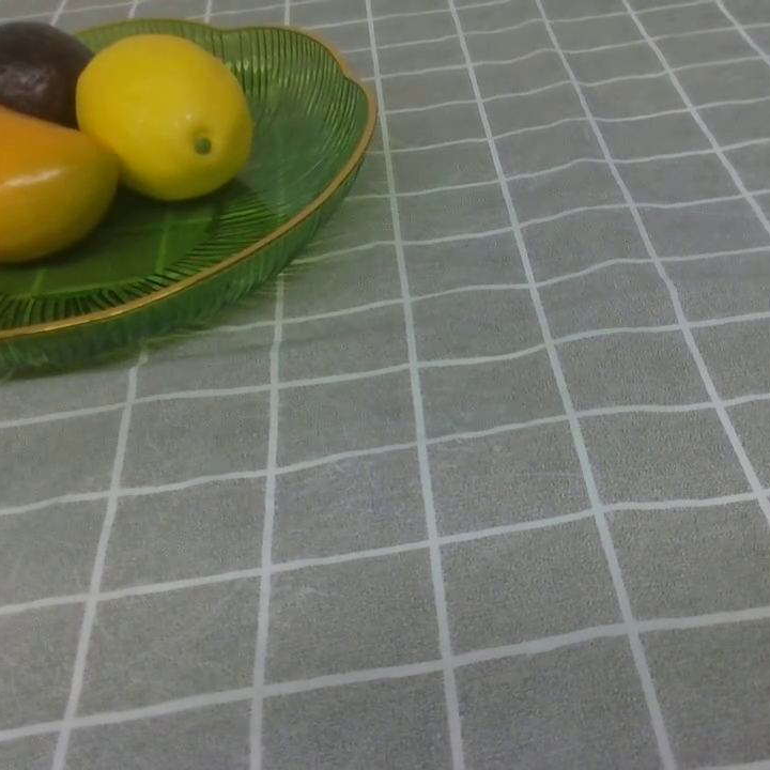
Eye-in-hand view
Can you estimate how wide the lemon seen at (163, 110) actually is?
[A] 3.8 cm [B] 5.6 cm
[B] 5.6 cm
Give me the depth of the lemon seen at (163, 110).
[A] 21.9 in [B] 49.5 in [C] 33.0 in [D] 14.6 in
[D] 14.6 in
